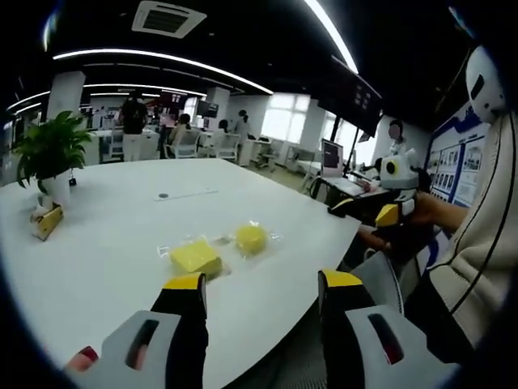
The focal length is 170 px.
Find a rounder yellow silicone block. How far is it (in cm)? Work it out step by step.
Location: (251, 238)
Edges: (242, 225), (260, 252)
Apparent size = √((260 − 242)² + (252 − 225)²) = 32 px
Actual size ≈ 8.6 cm
Depth = focal length × actual size ÷ apparent size = 170 × 8.6 ÷ 32 = 45.7 cm
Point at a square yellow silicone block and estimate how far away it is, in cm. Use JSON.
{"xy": [195, 257], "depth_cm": 30.4}
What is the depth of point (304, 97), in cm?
473.6
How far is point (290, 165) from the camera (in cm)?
513.9
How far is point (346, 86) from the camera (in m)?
0.775
